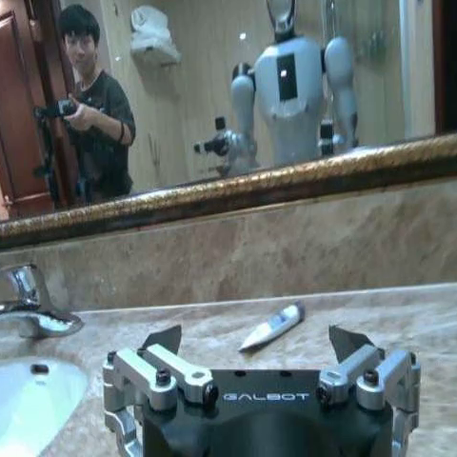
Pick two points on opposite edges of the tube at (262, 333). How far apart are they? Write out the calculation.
Real span ≈ 11.1 cm
Opposite edges: (240, 348), (303, 308)
Apparent span = √((303 - 240)² + (348 - 308)²) = 75 px
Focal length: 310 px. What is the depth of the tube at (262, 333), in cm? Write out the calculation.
Depth = focal length × real span / apparent span = 310 × 11.1 / 75 = 45.9 cm
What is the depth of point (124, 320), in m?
0.620
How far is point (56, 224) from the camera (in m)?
0.663
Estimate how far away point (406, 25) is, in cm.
175.9
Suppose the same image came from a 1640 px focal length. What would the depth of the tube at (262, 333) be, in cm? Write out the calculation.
Depth = focal length × real span / apparent span = 1640 × 11.1 / 75 = 242.7 cm
